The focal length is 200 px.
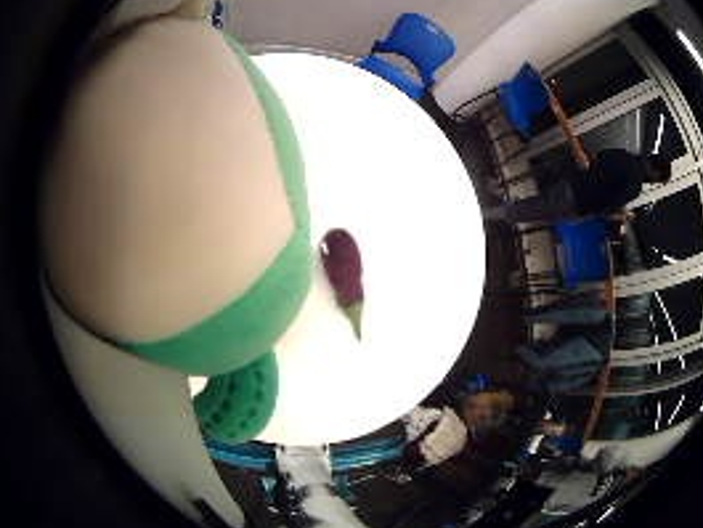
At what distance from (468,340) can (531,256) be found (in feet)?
5.127

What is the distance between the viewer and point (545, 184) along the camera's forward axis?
56.89 inches

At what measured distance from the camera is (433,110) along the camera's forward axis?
166.1 centimetres

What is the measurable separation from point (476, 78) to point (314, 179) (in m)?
2.229

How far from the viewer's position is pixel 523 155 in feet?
5.577

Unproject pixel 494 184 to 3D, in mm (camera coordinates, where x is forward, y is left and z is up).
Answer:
(1827, -1703, 899)

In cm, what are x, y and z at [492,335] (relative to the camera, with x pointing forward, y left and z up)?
(156.9, -127.2, -75.7)

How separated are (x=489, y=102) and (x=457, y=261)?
7.490 ft

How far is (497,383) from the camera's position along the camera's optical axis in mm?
997

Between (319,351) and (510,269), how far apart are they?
228.5 centimetres

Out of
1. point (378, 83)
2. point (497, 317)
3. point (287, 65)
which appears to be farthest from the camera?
point (497, 317)

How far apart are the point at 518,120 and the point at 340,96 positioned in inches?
55.47

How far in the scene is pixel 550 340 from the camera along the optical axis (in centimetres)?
96.5

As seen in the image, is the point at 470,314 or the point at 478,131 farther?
the point at 478,131

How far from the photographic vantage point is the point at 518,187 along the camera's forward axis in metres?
1.790

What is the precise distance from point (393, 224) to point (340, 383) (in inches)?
15.69

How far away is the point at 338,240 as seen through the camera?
1.184ft

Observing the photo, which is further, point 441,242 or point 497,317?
point 497,317

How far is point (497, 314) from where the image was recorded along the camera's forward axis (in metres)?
1.630

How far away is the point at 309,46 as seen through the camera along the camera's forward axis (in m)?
1.033

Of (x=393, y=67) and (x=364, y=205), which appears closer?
(x=364, y=205)

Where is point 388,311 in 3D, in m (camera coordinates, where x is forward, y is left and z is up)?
(0.471, -0.085, -0.116)

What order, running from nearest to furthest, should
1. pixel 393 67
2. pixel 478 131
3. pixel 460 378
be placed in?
pixel 393 67
pixel 460 378
pixel 478 131
